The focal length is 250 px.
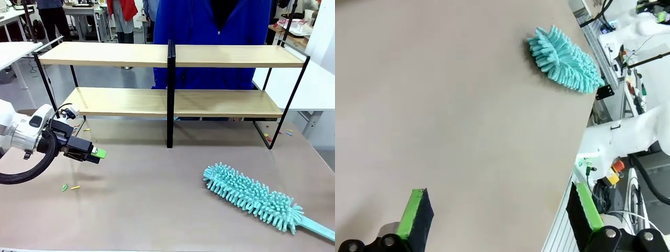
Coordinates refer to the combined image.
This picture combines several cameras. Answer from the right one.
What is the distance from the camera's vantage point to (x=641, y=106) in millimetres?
1896

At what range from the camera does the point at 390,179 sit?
205 mm

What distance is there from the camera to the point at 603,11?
148.6 cm

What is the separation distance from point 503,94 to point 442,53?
0.111 metres

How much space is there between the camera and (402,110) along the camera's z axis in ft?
0.760

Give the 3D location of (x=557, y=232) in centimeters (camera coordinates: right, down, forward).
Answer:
(15.3, 29.6, 63.3)

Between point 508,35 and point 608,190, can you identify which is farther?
point 608,190

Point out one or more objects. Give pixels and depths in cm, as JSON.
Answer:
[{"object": "duster", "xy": [563, 59], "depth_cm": 46.5}]

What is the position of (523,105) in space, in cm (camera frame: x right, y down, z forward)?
(3.3, -3.3, 39.3)

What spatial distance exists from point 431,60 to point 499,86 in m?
0.117

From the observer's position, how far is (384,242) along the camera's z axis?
0.087 metres

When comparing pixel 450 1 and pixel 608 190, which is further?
pixel 608 190

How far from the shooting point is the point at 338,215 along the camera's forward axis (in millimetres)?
160

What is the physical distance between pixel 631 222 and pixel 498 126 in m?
0.870

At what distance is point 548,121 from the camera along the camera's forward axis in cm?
44.4

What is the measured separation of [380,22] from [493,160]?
0.696 ft

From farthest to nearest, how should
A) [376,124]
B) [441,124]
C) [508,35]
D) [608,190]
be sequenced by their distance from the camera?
[608,190]
[508,35]
[441,124]
[376,124]

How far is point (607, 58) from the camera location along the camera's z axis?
1.627 metres
